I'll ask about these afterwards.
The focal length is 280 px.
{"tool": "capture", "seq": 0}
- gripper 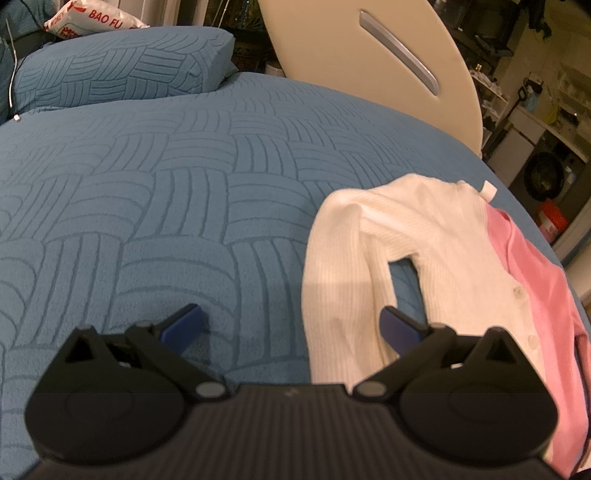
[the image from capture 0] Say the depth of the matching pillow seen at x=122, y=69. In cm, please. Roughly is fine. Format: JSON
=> {"answer_cm": 37}
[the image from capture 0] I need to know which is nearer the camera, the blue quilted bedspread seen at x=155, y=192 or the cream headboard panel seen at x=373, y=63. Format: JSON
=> {"answer": "blue quilted bedspread"}
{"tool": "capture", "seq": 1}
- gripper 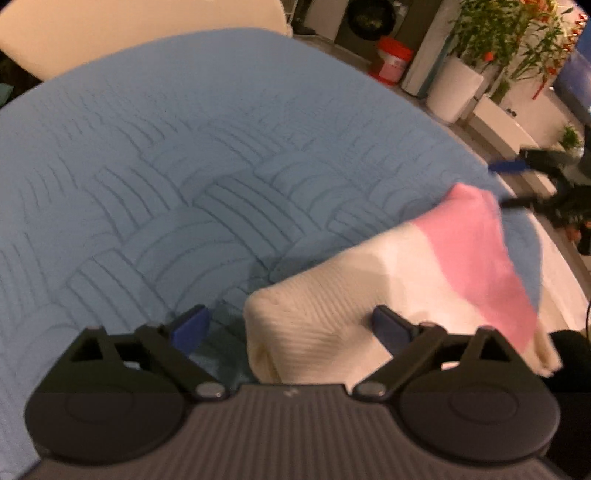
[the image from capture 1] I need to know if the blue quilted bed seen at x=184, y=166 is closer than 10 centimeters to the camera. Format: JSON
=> {"answer": false}
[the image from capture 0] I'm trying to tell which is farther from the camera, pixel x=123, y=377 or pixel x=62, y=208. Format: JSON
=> {"answer": "pixel x=62, y=208"}
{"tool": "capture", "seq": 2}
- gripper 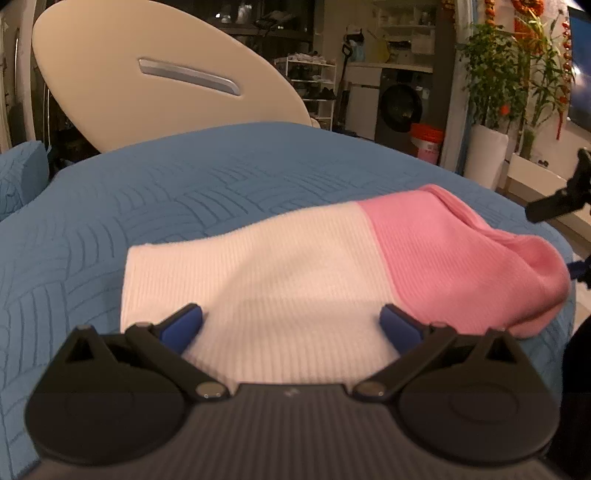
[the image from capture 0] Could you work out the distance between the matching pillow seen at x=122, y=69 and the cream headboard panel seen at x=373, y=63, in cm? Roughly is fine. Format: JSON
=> {"answer_cm": 80}
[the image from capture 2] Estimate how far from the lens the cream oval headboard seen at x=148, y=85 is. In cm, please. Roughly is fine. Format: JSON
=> {"answer_cm": 78}
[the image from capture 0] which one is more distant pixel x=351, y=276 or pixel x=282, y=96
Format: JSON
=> {"answer": "pixel x=282, y=96"}
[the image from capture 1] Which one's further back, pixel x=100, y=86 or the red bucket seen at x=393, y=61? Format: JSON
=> {"answer": "red bucket seen at x=393, y=61"}
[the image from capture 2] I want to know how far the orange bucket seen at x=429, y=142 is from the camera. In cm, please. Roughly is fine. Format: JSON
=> {"answer_cm": 213}
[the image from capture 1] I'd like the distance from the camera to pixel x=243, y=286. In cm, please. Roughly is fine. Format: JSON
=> {"answer_cm": 20}
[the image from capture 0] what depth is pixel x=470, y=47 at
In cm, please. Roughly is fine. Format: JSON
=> {"answer_cm": 191}
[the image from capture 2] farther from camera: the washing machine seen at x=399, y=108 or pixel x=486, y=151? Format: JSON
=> {"answer": "washing machine seen at x=399, y=108"}
